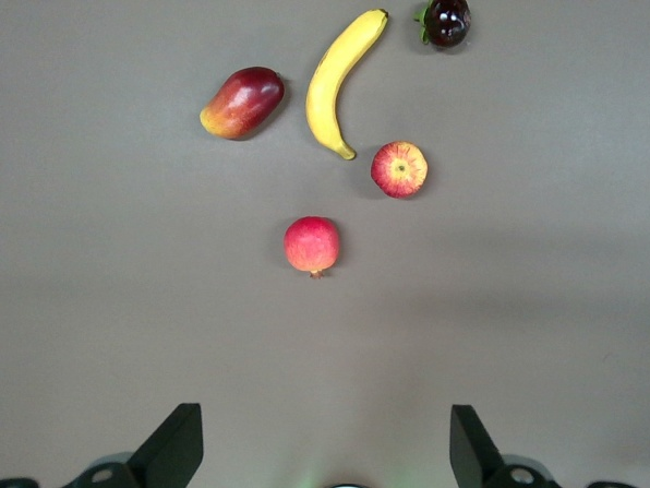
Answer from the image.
My fingers reach the apple once I move 3 inches right, 6 inches up and 15 inches forward.
The crowned red fruit has a depth from the camera of 22 inches.
